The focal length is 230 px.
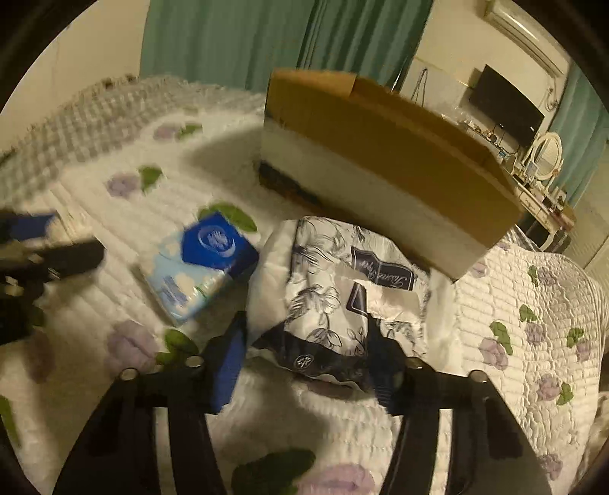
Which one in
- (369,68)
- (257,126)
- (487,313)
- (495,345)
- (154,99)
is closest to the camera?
(495,345)

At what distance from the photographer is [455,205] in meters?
0.130

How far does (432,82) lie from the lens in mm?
1286

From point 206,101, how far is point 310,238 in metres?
0.398

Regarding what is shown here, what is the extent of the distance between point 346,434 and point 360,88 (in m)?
0.357

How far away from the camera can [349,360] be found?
0.093 m

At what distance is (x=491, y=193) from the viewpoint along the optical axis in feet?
0.360

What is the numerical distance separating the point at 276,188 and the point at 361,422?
198 mm

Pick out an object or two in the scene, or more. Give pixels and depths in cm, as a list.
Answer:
- cardboard box (381, 152): 13.8 cm
- blue tissue pack (202, 267): 13.1 cm
- floral tissue pack (343, 282): 10.9 cm

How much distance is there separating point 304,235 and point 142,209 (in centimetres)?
15.1

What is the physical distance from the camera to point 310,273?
105mm

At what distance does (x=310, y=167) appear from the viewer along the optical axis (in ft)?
0.573

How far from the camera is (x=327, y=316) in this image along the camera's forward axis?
0.317ft

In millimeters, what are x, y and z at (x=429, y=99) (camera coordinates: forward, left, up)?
(1389, -1028, 1271)

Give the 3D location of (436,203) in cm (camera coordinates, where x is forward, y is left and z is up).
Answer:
(13.8, -9.0, 3.5)

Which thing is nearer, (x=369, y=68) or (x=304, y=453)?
(x=304, y=453)

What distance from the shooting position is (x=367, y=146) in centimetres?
14.0

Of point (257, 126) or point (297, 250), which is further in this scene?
point (257, 126)
